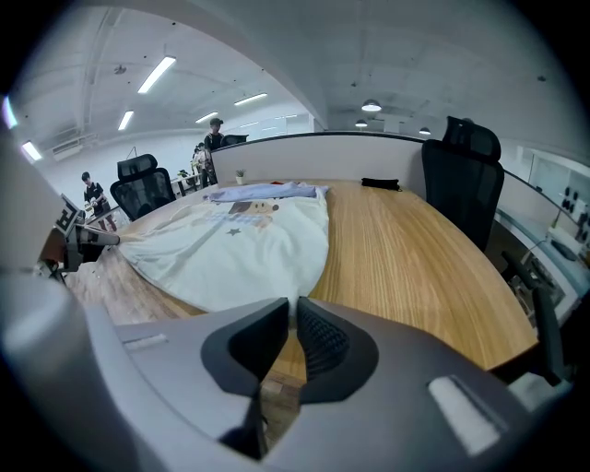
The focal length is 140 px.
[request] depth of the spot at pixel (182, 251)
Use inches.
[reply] around 7.9 in
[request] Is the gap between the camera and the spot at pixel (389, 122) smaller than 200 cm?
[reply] no
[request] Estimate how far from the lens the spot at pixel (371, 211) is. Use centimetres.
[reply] around 33.8 cm
